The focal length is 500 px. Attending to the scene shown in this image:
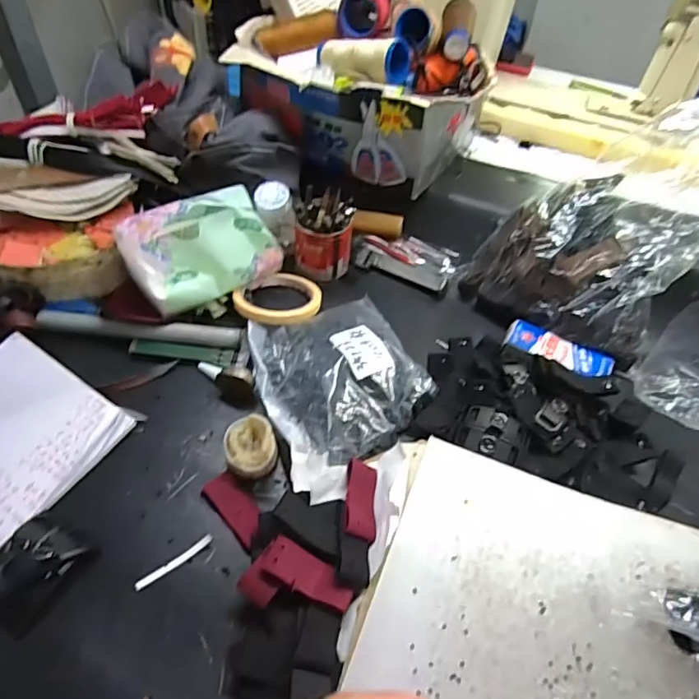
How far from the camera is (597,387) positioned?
1.576 feet

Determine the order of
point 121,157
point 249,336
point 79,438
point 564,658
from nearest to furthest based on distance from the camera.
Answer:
point 564,658
point 79,438
point 249,336
point 121,157

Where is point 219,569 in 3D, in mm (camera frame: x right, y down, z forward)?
(-98, 166, 376)

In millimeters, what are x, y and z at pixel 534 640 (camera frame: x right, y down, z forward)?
(118, 186, 319)

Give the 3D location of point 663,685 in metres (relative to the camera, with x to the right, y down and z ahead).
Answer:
(0.192, 0.206, 0.306)

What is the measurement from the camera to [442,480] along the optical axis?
0.386m

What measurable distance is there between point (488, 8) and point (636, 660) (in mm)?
755

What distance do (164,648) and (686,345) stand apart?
56.3 cm

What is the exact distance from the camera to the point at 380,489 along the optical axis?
412 millimetres

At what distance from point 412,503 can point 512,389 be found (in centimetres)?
16.2

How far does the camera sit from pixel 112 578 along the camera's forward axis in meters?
0.362

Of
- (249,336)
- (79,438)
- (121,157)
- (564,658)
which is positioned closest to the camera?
(564,658)

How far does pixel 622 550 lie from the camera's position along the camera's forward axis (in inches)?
14.33

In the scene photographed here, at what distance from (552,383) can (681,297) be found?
0.706 feet

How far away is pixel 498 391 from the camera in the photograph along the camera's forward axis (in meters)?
0.471

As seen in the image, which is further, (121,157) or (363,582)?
(121,157)

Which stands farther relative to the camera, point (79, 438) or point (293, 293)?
point (293, 293)

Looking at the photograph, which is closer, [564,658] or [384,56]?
[564,658]

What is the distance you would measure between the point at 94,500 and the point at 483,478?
0.310m

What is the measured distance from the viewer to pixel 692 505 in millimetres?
433

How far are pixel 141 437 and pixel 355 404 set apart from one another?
0.192m

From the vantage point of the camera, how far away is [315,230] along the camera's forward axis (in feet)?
1.753

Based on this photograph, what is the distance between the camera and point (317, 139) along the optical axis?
1.886ft
